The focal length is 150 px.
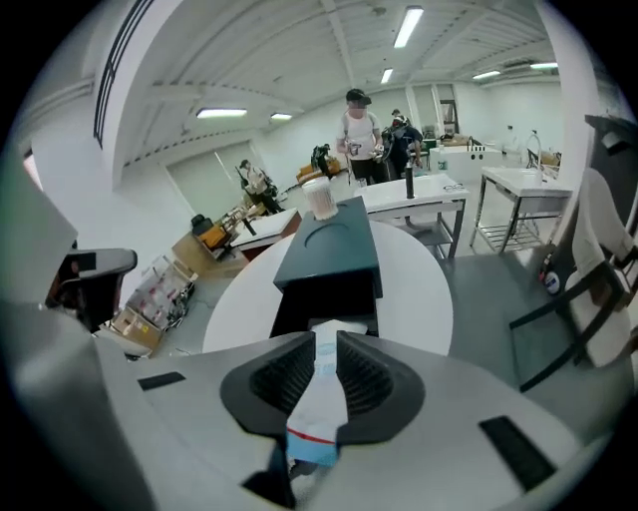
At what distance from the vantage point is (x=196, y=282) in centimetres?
293.6

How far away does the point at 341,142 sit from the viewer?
1.433 metres

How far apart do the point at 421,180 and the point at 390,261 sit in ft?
3.371

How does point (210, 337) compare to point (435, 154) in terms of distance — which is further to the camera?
point (435, 154)

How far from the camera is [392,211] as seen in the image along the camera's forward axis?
33.77 inches

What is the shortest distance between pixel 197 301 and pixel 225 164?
173.39 inches

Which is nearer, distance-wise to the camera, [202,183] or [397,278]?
[397,278]

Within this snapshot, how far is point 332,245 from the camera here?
0.244m

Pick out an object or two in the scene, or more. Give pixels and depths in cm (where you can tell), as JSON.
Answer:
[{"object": "white packet", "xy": [316, 408]}, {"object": "open drawer", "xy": [329, 298], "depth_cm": 22.3}]

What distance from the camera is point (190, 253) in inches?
115.41

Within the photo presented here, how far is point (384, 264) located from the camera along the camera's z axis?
0.901 feet

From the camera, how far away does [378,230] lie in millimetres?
363

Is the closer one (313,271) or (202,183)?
(313,271)

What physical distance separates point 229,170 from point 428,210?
18.940 feet

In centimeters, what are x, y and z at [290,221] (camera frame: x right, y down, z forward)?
(-30.0, -35.3, 134.7)

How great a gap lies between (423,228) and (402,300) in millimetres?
1199

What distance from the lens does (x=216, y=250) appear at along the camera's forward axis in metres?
3.554

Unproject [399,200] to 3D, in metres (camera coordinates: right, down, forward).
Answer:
(0.452, -0.355, 0.817)
